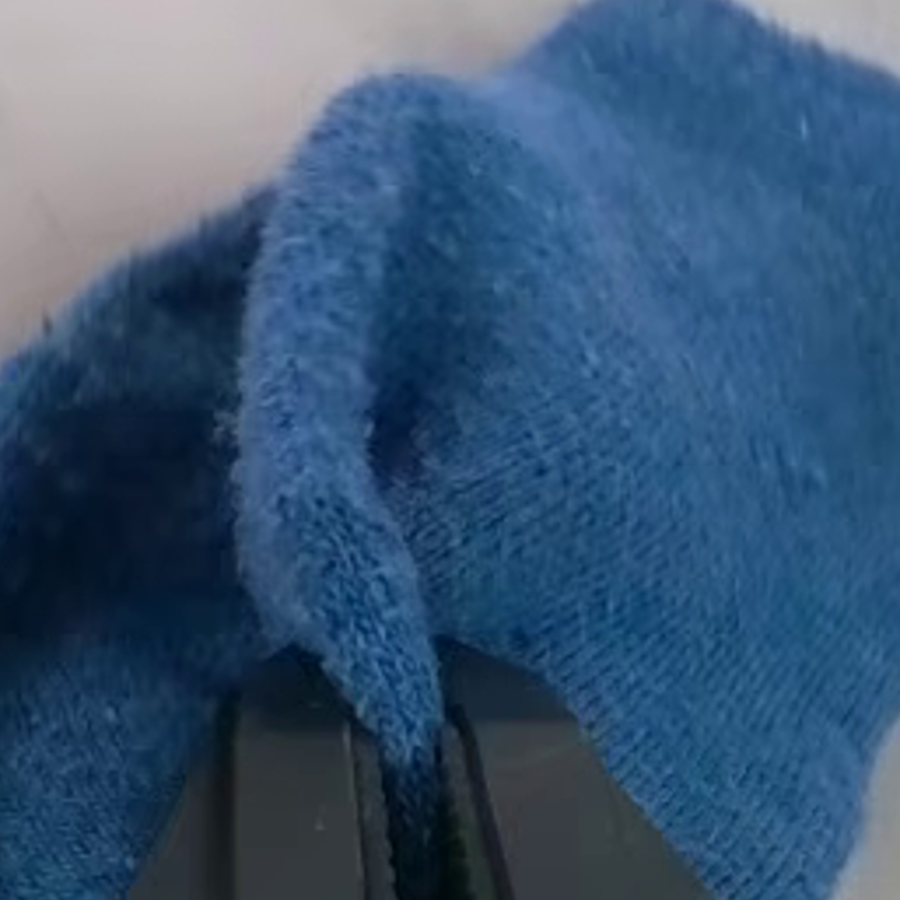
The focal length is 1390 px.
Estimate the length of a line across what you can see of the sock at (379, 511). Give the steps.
Physical span ≈ 8.2 cm
Opposite edges: (93, 289), (843, 870)
Span in the image = √((843 - 93)² + (870 - 289)²) = 949 px
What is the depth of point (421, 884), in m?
0.08
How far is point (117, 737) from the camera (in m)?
0.10
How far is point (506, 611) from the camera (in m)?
0.10
